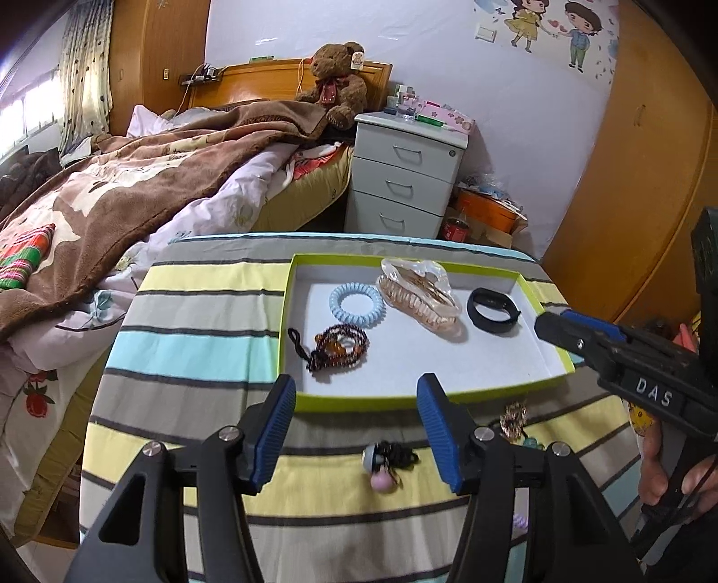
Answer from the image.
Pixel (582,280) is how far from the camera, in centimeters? 77.5 cm.
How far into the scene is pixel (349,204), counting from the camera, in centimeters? 105.9 cm.
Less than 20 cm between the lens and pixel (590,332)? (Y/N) Y.
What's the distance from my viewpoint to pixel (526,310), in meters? 0.292 m.
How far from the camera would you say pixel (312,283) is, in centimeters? 28.3 cm.
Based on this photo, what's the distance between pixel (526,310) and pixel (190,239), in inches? 17.5 in.
